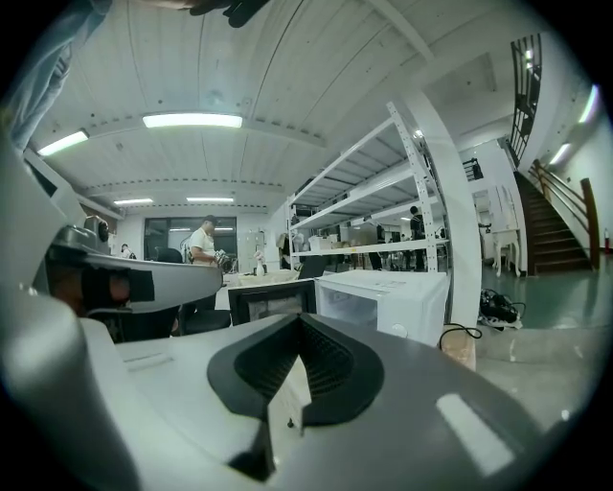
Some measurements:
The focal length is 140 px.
(1) Pixel column 293, row 181 or the microwave @ column 383, row 301, farther from camera?
Solution: Pixel column 293, row 181
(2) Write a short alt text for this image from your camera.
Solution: A fisheye view of a bright indoor workspace with shelving, a staircase and people in the background.
(3) What's farther from the viewpoint: pixel column 297, row 131 or pixel column 293, row 165?
Solution: Pixel column 293, row 165
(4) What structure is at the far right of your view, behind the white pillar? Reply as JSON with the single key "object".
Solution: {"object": "staircase"}
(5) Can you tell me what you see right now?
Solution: I see a workshop-like room through a wide-angle lens, with parts of a gripper in the foreground, a white appliance with its door open, a metal shelving rack, and a person in a light shirt further back.
